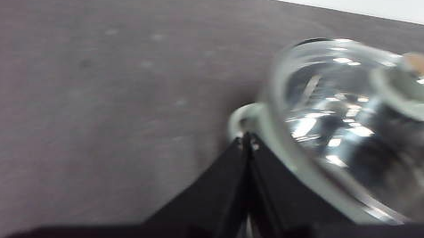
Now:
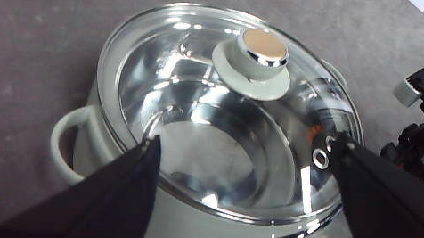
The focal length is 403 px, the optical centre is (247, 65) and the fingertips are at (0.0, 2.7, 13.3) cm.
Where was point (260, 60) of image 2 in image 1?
[422, 82]
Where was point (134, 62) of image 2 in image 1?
[296, 82]
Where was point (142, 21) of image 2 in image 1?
[307, 49]
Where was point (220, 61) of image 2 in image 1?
[381, 80]
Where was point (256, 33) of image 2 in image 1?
[419, 59]
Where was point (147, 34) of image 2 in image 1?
[310, 60]
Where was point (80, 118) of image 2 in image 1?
[253, 111]
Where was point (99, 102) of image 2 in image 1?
[269, 101]
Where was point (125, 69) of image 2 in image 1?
[290, 83]
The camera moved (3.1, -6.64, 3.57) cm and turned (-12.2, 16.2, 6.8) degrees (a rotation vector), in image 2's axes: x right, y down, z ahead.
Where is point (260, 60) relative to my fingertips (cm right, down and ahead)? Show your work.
Same point in image 1: (422, 82)
Lens distortion: small
Without the rotation = (422, 82) rotated by (12.2, -16.2, -6.8) degrees = (296, -16)
Shift in y = -16 - 60 = -76 px
Pixels from centre = -16 - 65 = -81 px
Depth = (focal length · move down - pixels from centre · move ahead) / shift = (403 · (-6.64) - (-81) · 3.57) / (-76) = (-2675.92 - (-289.17)) / (-76) = -2386.75 / (-76) = 31.4 cm
Right of the camera = (x - centre x) · depth / focal length = (260 - 247) · 31.4 / 403 = 1.0 cm
Down from the camera = (y - centre y) · depth / focal length = (60 - 65) · 31.4 / 403 = -0.4 cm
From the fingertips = (right, down, depth) - fingertips = (1.0, -0.4, 31.4) - (0.0, 2.7, 13.3) = (1.0, -3.1, 18.1) cm
Would the fingertips close on that exact spot? no
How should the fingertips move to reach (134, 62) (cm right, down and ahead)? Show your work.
Same point in image 1: (296, 82)
Lens distortion: small
Without the rotation = (296, 82) rotated by (12.2, -16.2, -6.8) degrees = (177, -4)
Shift in y = -4 - 62 = -66 px
Pixels from centre = -4 - 65 = -69 px
Depth = (focal length · move down - pixels from centre · move ahead) / shift = (403 · (-6.64) - (-69) · 3.57) / (-66) = (-2675.92 - (-246.33)) / (-66) = -2429.59 / (-66) = 36.8 cm
Right of the camera = (x - centre x) · depth / focal length = (134 - 247) · 36.8 / 403 = -10.3 cm
Down from the camera = (y - centre y) · depth / focal length = (62 - 65) · 36.8 / 403 = -0.3 cm
From the fingertips = (right, down, depth) - fingertips = (-10.3, -0.3, 36.8) - (0.0, 2.7, 13.3) = (-10.3, -3.0, 23.5) cm
Would the fingertips close on that exact spot? no
